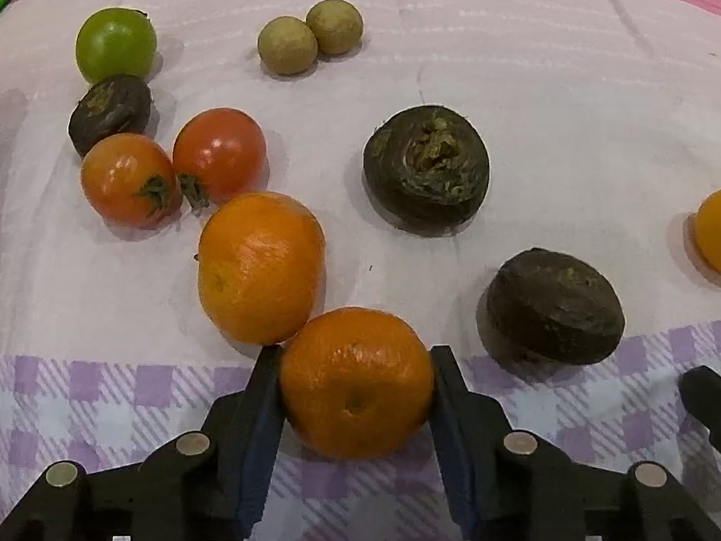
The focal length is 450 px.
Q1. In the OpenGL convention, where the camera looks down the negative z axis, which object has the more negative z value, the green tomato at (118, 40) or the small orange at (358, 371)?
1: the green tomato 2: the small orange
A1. 1

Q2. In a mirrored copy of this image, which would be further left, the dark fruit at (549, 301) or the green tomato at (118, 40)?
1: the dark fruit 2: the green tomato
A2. 1

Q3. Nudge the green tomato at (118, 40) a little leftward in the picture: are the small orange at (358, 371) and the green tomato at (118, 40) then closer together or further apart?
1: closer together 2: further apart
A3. 2

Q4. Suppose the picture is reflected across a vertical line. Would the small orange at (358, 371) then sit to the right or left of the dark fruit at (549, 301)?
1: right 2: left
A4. 1

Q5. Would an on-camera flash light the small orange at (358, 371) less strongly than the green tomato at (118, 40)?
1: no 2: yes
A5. 1

